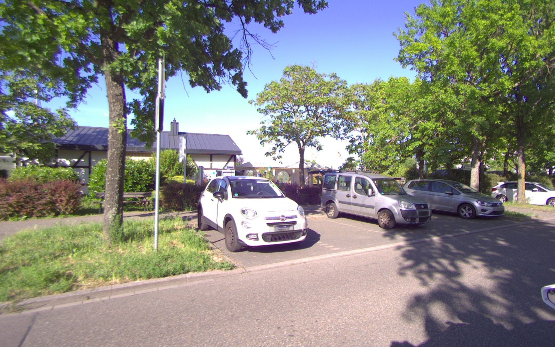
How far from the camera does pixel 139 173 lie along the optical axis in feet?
42.0

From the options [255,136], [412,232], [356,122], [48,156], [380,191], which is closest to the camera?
[412,232]

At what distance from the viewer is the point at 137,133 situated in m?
7.88

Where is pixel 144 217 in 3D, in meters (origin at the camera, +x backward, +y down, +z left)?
(-8.76, 1.24, 4.17)

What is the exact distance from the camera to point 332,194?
11.3 m

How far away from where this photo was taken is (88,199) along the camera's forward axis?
12264mm

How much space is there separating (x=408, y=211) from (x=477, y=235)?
1.85 m

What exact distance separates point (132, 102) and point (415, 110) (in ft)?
36.7

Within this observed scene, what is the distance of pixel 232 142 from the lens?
2080cm

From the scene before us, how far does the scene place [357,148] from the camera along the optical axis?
20.9 meters

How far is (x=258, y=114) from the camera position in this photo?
69.4 ft

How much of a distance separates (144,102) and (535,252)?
1027cm

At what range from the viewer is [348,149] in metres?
20.4

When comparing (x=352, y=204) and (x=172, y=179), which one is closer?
(x=352, y=204)

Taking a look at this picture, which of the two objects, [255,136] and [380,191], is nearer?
[380,191]

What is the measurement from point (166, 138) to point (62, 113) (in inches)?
258

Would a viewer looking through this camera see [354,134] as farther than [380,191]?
Yes

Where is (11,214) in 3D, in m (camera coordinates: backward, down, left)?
(-9.21, 1.21, 8.67)

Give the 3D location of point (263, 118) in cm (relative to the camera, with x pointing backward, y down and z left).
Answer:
(-2010, -388, 112)

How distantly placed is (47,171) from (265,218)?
11276 mm

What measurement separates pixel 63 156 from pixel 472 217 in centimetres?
2093

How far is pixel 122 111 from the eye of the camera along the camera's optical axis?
19.8 ft

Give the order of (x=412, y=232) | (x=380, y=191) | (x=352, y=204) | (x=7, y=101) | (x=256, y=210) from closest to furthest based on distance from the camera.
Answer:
(x=256, y=210)
(x=412, y=232)
(x=380, y=191)
(x=352, y=204)
(x=7, y=101)
